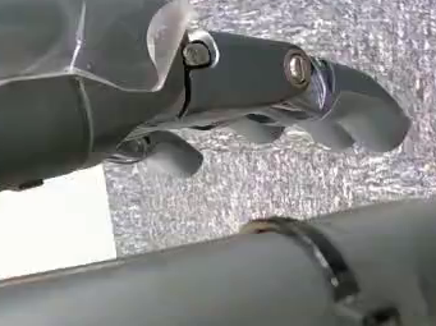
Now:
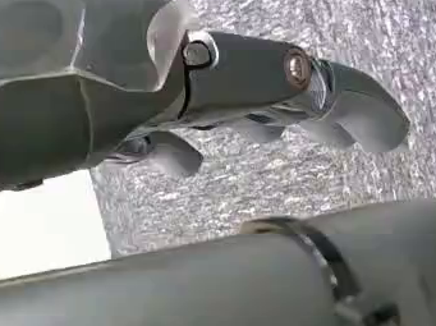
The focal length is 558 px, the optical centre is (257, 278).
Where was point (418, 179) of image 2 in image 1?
[427, 134]
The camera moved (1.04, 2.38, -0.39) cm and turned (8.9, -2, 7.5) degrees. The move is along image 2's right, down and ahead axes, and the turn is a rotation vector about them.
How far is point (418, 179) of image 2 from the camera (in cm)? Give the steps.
Same point in image 1: (427, 134)
Lens distortion: small
With the camera's turn undone = (427, 134) rotated by (-8.9, 2, -7.5) degrees = (429, 201)
Disparity in y = 201 − 179 = 22 px
Pixels from centre = 201 − 278 = -77 px
Depth = (focal length × move down − pixels from centre × move ahead) ÷ disparity = (558 × 2.38 − (-77) × (-0.39)) ÷ 22 = (1328.04 − 30.03) ÷ 22 = 1298.01 ÷ 22 = 59.0 cm
